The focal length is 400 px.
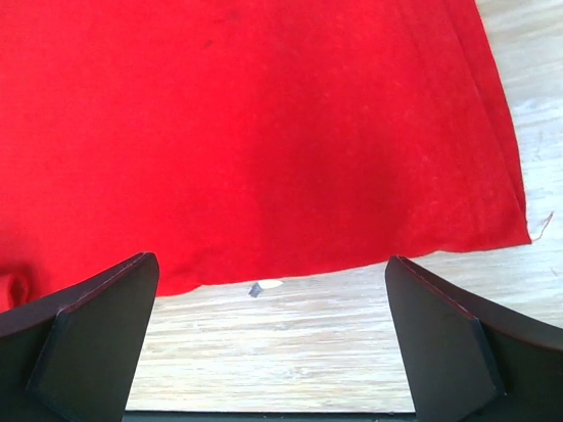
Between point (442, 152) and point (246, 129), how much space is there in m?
0.12

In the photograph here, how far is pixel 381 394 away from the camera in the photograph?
0.25 m

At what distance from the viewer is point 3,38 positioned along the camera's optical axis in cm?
29.0

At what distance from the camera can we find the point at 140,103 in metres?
0.27

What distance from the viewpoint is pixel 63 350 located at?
85 mm

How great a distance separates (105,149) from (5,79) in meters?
0.10

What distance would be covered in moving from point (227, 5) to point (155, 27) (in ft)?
0.17

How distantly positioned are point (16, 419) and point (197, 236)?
0.660ft

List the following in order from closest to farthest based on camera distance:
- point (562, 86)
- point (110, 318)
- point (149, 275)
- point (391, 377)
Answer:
point (110, 318) < point (149, 275) < point (562, 86) < point (391, 377)

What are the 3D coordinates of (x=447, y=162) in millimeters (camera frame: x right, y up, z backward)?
(91, 26, -220)

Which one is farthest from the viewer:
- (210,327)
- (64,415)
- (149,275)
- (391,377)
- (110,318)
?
(210,327)

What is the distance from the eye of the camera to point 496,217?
217 millimetres

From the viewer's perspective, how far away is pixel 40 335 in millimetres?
77

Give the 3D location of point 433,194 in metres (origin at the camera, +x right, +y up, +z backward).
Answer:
(0.085, 0.009, -0.224)

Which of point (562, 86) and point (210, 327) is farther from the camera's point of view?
point (210, 327)

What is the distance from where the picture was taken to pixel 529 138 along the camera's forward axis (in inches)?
8.20

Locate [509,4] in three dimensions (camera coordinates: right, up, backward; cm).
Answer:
(11.4, 10.3, -20.2)

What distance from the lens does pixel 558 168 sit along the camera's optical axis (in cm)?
20.7

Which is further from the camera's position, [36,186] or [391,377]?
[36,186]

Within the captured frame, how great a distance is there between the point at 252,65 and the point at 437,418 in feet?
0.68

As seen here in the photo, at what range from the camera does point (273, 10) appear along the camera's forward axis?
23.3 centimetres

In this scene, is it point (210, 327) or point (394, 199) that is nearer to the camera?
point (394, 199)

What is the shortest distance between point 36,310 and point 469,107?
0.21m
